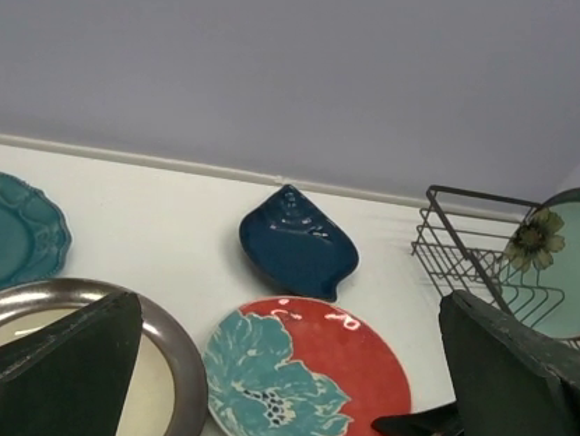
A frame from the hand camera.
[INFO] lens-to-spot at (257, 153) distance: 82.9 cm
[INFO] viewer distance to the spot at (108, 165): 72.1 cm
[INFO] the spot at (414, 101) observed depth: 83.3 cm
[INFO] the spot at (125, 366)-the spot at (545, 396) closer to camera: The spot at (545, 396)
[INFO] the spot at (194, 41) camera depth: 69.4 cm
[INFO] depth of the spot at (17, 203): 59.5 cm
